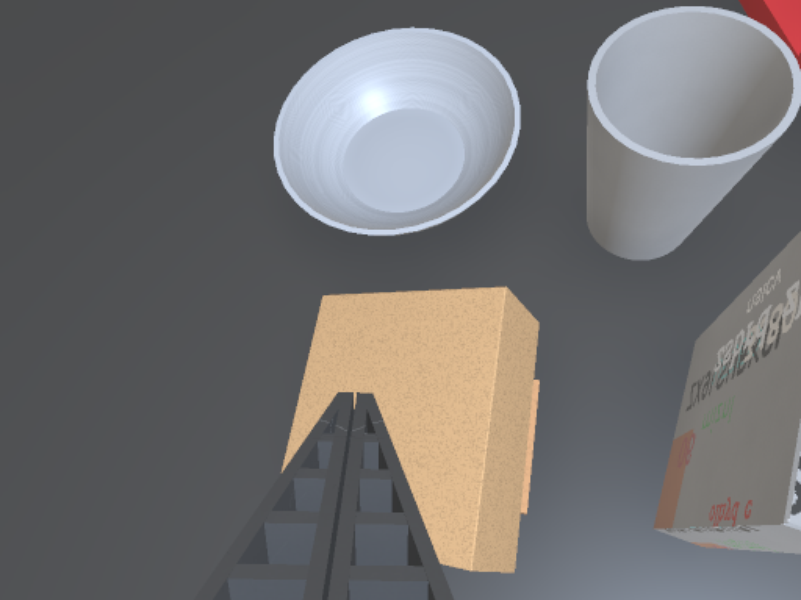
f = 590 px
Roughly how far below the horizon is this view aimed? 66 degrees
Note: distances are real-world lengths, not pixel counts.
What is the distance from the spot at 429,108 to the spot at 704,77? 6.1 in
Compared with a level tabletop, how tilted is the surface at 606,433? 0 degrees
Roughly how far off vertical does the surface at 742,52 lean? 7 degrees
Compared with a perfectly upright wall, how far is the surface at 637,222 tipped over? 6 degrees
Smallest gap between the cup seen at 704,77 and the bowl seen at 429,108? 1.5 in
